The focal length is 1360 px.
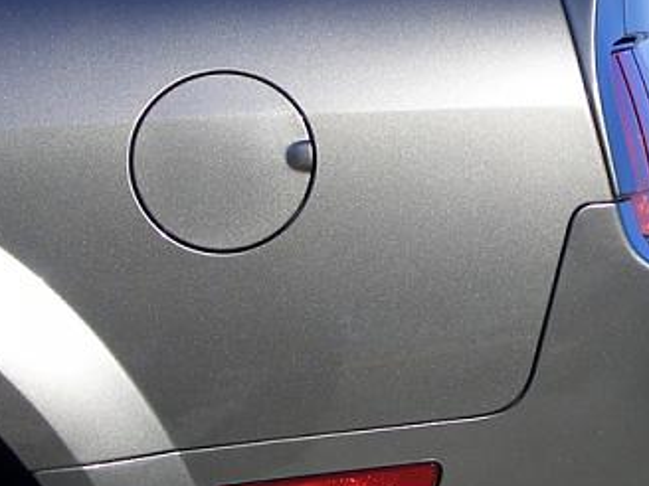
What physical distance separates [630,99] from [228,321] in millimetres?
687

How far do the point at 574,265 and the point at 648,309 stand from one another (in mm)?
122

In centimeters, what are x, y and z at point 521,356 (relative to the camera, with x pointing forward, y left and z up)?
(180, -26, -15)

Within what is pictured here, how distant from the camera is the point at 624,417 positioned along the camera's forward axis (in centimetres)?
183

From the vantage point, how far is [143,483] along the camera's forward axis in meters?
1.81

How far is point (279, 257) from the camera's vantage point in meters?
1.77

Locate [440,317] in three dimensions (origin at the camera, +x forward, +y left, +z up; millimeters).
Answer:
(1787, -152, -98)

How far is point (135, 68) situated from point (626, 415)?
81 cm

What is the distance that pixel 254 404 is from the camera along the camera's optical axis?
70.7 inches

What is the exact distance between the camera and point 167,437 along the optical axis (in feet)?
5.91

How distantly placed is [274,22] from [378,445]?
584mm

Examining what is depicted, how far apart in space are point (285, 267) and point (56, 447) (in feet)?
1.23

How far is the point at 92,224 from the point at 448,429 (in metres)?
0.54

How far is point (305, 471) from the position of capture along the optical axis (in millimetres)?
1824

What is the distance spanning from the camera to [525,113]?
180 cm

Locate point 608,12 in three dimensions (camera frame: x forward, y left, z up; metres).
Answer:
(1.93, -0.41, 0.33)

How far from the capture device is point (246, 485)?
71.7 inches

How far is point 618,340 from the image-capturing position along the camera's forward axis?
1.81 metres
